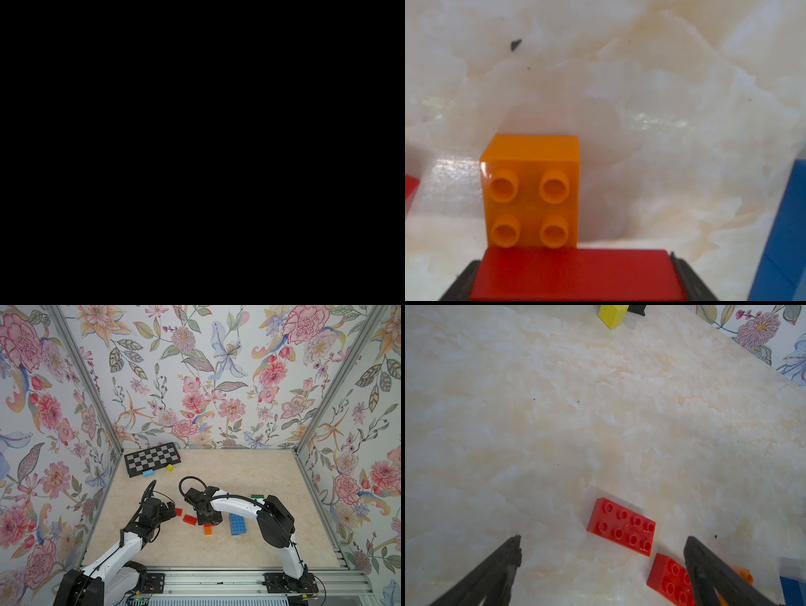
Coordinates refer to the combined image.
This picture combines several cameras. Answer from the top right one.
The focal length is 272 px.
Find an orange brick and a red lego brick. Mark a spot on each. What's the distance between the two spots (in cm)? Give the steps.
Orange brick: at (531, 192), depth ≈ 8.5 cm
Red lego brick: at (577, 295), depth ≈ 7.4 cm
Offset in the image plane ≈ 2.8 cm
Depth offset = 8.5 - 7.4 = 1.1 cm
Distance = √(offset in the image plane² + depth offset²) = √(2.8² + 1.1²) = 3.0 cm
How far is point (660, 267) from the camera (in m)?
0.085
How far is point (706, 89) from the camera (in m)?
0.104
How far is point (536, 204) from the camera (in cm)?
8.6
